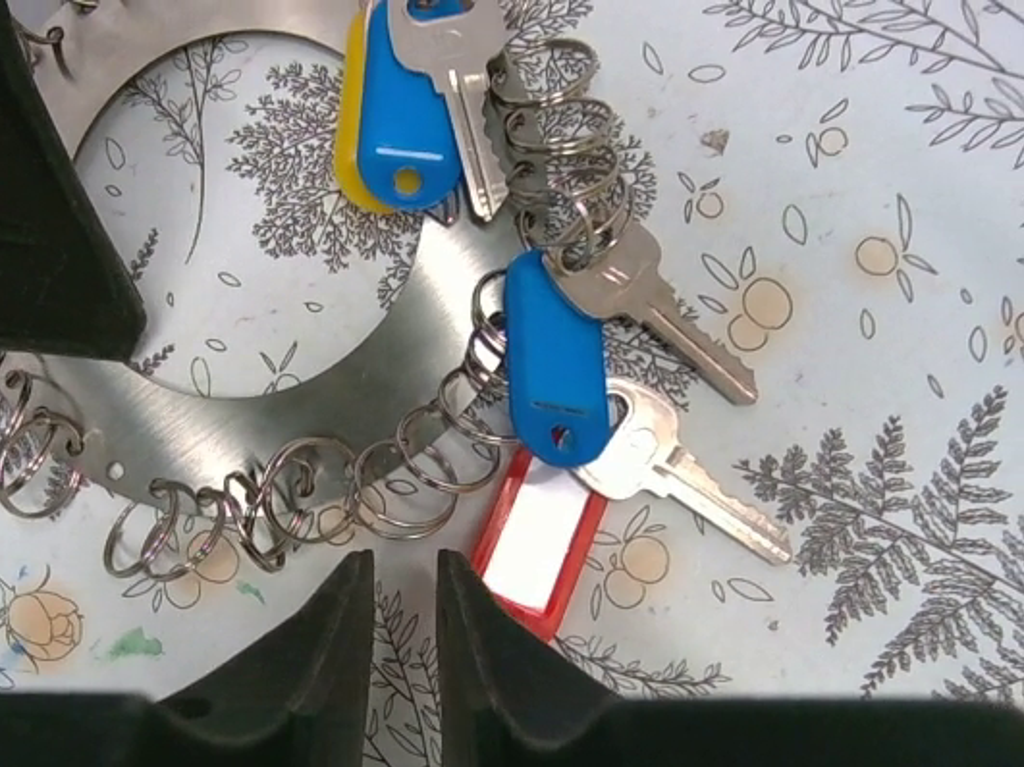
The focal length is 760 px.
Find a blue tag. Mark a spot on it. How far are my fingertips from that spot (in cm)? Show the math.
Where the fingertips would meet: pixel (402, 568), depth ≈ 14.9 cm
Blue tag: pixel (405, 139), depth ≈ 15.6 cm
Ahead = object depth - fingertip depth = 15.6 - 14.9 = 0.7 cm
Right of the fingertips ≈ 0.1 cm
Down from the fingertips ≈ -8.7 cm
Total distance = √(ahead² + right² + down²) = √(0.7² + 0.1² + (-8.7)²) = 8.7 cm
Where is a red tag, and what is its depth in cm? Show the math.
Location: (538, 530)
Edge pixels: (486, 524), (583, 566)
Apparent span = √((583 - 486)² + (566 - 524)²) = 106 px
True span ≈ 2.2 cm
Depth = focal length · true span / apparent span = 760 · 2.2 / 106 = 15.8 cm
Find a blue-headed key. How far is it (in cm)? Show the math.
Location: (556, 361)
Edge pixels: (548, 272), (564, 466)
Apparent span = √((564 - 548)² + (466 - 272)²) = 195 px
True span ≈ 3.9 cm
Depth = focal length · true span / apparent span = 760 · 3.9 / 195 = 15.2 cm
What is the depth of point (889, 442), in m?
0.154
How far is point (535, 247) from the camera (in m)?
0.159
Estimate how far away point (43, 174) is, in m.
0.129
